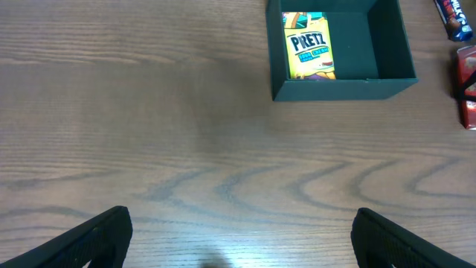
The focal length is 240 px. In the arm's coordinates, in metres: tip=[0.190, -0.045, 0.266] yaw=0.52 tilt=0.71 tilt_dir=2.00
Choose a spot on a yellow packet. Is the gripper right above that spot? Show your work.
Yellow packet: at (306, 27)
Where the gripper would land: (223, 201)
Gap right in the picture ≈ 0.132 m
Gap up in the picture ≈ 0.284 m
Picture right, in the arm's axes = (cos(yaw), sin(yaw)) = (cos(0.52), sin(0.52)) = (0.868, 0.497)
Picture up, in the arm's axes = (-sin(yaw), cos(yaw)) = (-0.497, 0.868)
Move = gap right × picture right + gap up × picture up = 0.132 × (0.868, 0.497) + 0.284 × (-0.497, 0.868) = (-0.027, 0.312) m
Goal = tip + move = (0.190, -0.045) + (-0.027, 0.312) = (0.163, 0.267) m
Length of the move = √((-0.027)² + 0.312²) = 0.313 m
Lined up (within 0.02 m)? 0.313 ≥ 0.02, so no
